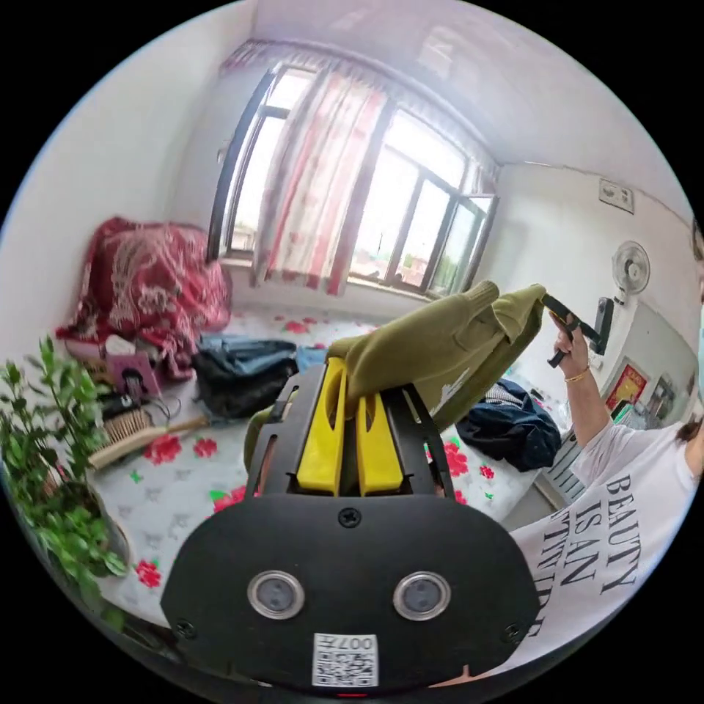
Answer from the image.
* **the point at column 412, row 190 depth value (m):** 2.30
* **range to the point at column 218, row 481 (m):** 0.58
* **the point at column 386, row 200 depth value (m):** 2.28
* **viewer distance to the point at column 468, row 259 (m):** 2.83
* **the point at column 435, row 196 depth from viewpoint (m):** 2.48
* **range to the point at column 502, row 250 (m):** 2.36
